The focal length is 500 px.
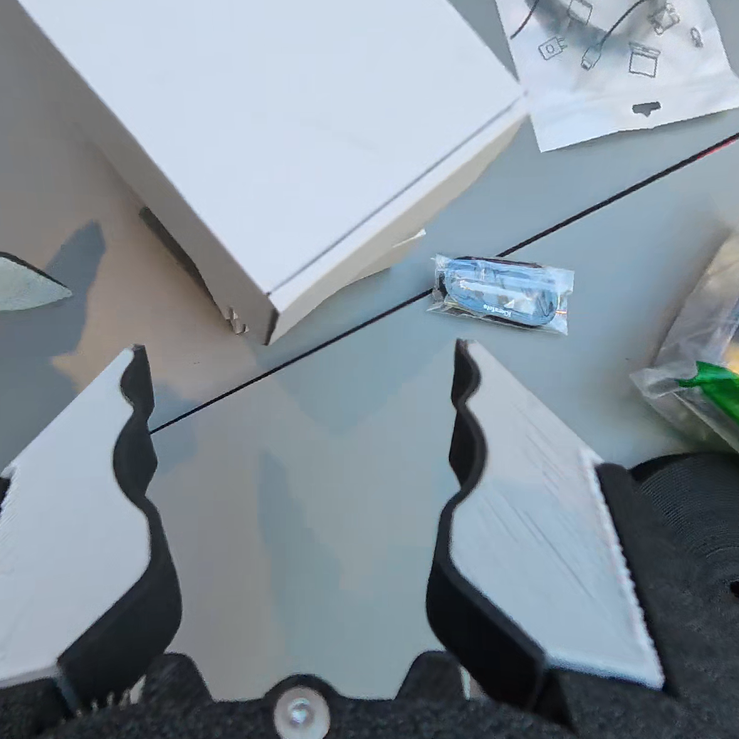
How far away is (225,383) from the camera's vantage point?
28.4cm

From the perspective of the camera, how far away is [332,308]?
0.31 metres

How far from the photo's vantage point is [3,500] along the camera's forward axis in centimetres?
7.3

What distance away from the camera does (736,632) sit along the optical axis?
6.9 cm

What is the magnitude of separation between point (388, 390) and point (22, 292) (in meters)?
0.20

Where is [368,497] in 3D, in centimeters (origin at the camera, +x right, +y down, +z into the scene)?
(-0.4, 7.5, 28.8)

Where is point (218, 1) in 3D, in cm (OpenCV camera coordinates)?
(-4.6, -10.6, 14.7)

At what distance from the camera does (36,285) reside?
0.473ft

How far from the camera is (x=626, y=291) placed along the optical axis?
353mm

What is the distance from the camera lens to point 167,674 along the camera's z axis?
0.176 feet

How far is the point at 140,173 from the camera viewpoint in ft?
0.52

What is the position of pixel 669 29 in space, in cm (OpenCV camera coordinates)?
(20.5, -23.9, 40.2)

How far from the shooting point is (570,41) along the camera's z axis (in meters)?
0.38
